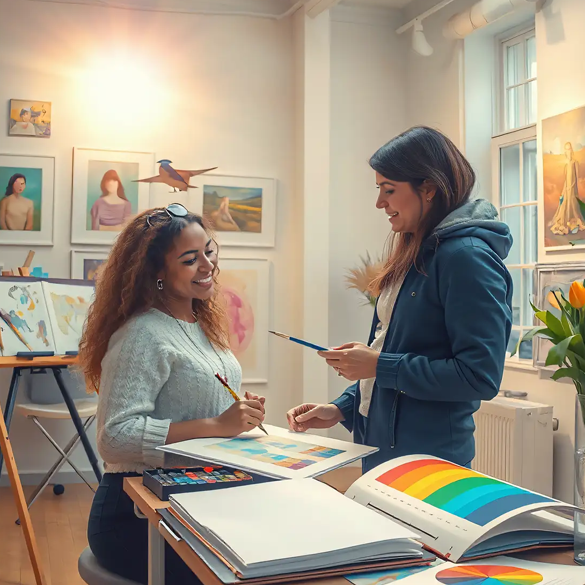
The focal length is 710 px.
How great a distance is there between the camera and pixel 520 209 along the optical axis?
183 inches

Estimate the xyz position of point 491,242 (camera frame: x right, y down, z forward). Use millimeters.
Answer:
(444, -111, 1596)

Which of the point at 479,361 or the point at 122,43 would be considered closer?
the point at 479,361

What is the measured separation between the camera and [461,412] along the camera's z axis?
1.59m

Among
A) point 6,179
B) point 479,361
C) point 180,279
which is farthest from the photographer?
point 6,179

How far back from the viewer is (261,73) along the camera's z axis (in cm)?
541

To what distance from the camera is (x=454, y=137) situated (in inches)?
193

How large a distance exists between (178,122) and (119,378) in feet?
12.6

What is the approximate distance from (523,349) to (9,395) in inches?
120

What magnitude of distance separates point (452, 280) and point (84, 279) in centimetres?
357

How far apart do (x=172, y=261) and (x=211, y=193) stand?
3.38 metres

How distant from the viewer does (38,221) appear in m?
4.91

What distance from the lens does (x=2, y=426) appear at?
3327 mm

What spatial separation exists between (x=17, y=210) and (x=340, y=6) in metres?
2.84

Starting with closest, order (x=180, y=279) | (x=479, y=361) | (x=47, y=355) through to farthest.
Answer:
(x=479, y=361)
(x=180, y=279)
(x=47, y=355)

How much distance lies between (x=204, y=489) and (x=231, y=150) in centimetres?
437

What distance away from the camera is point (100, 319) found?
1.90 m

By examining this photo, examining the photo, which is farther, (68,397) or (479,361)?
(68,397)

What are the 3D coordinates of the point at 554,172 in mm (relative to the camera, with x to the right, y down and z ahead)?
(1437, -659, 3926)

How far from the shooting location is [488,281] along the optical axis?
1515 millimetres

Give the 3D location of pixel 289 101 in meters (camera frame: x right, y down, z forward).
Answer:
(-0.03, -1.46, 5.47)

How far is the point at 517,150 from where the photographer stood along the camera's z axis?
4.73 meters
